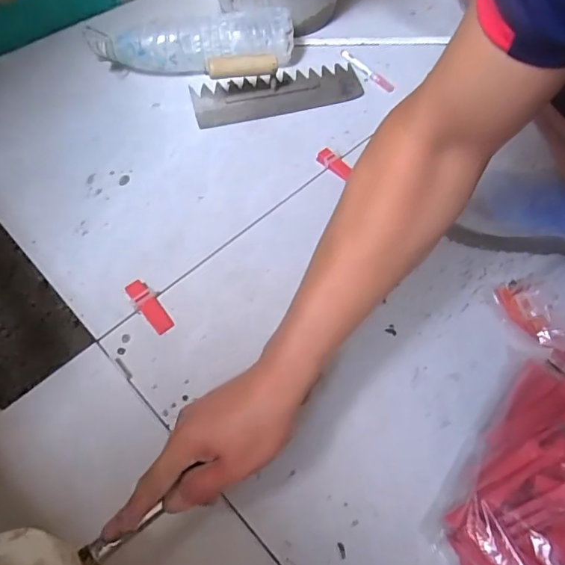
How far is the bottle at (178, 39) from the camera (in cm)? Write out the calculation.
Opposite edges: (93, 51), (293, 30)
Real size ~ 34.1 cm
Size in the image = sqrt((293 - 93)**2 + (51 - 30)**2) = 201 px
Focal length ~ 490 px
Depth = focal length * real size / size in the image = 490 * 34.1 / 201 = 83.1 cm
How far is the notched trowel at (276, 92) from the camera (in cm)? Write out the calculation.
Opposite edges: (193, 108), (359, 79)
Real size ~ 27.3 cm
Size in the image = sqrt((359 - 193)**2 + (108 - 79)**2) = 169 px
Depth = focal length * real size / size in the image = 490 * 27.3 / 169 = 79.2 cm
